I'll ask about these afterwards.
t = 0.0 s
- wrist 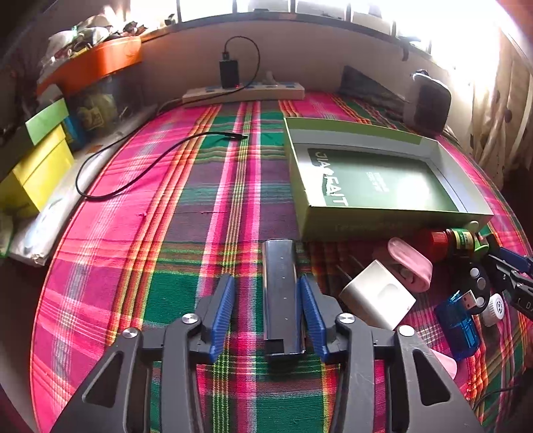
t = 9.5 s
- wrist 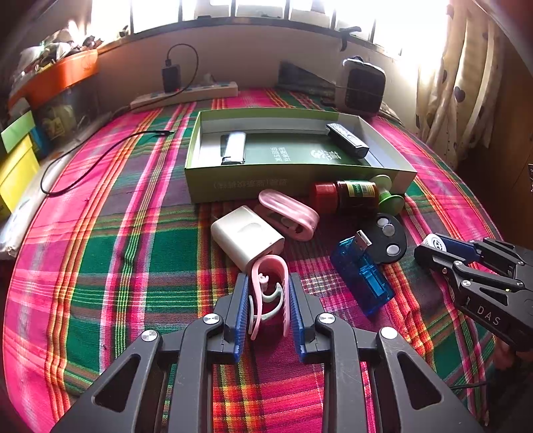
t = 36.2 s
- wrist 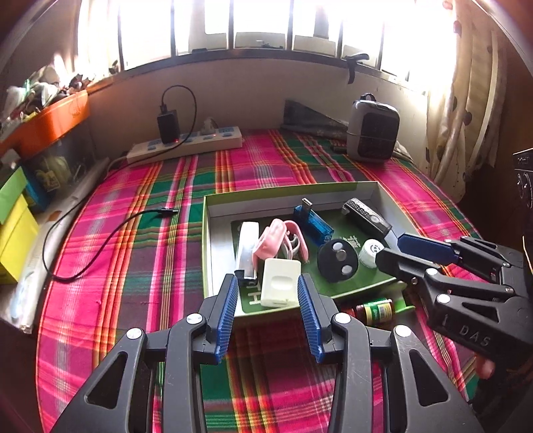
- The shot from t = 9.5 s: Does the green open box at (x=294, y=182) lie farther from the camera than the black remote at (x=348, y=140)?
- No
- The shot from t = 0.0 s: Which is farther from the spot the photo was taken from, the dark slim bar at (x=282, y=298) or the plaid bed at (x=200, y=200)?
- The plaid bed
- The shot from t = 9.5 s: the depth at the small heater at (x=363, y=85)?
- Around 32.5 centimetres
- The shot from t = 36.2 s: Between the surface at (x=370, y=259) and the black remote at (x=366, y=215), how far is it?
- Around 6.0 centimetres
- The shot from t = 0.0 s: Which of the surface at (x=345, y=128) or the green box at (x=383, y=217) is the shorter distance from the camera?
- The green box at (x=383, y=217)
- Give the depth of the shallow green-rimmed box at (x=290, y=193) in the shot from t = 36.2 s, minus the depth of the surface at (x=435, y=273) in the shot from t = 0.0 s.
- 12.6 centimetres
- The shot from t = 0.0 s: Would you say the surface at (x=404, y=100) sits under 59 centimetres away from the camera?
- Yes
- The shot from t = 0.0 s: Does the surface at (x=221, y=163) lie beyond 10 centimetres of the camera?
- Yes
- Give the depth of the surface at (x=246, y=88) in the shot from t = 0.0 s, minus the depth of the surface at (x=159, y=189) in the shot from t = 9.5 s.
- 16.6 centimetres
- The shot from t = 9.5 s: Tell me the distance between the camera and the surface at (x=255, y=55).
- Around 39.9 centimetres
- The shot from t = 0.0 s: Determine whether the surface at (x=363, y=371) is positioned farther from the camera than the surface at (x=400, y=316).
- No
